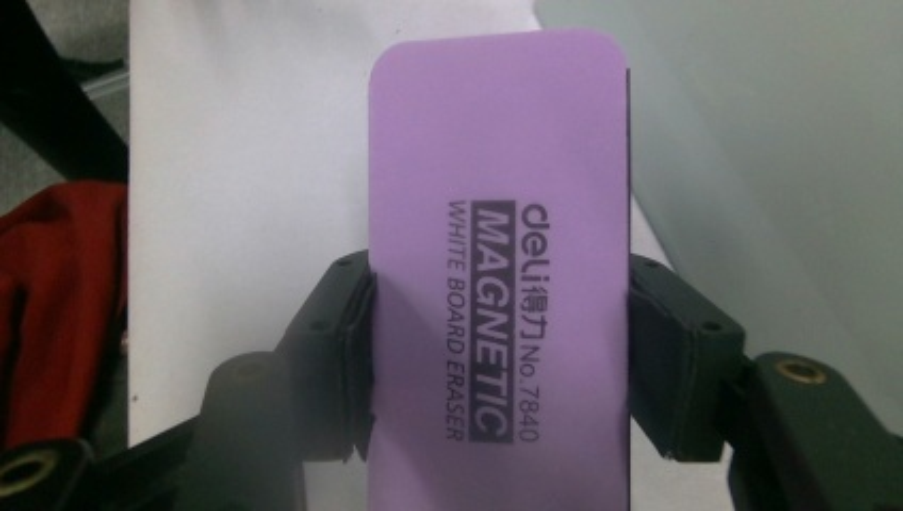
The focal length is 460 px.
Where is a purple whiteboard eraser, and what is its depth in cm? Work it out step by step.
Location: (499, 192)
Opposite edges: (373, 270), (627, 270)
Apparent size = 627 - 373 = 254 px
Physical size ≈ 4.4 cm
Distance = focal length · physical size / apparent size = 460 · 4.4 / 254 = 8.0 cm
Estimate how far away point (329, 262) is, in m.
0.166
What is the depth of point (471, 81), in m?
0.078
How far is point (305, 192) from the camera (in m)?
0.178
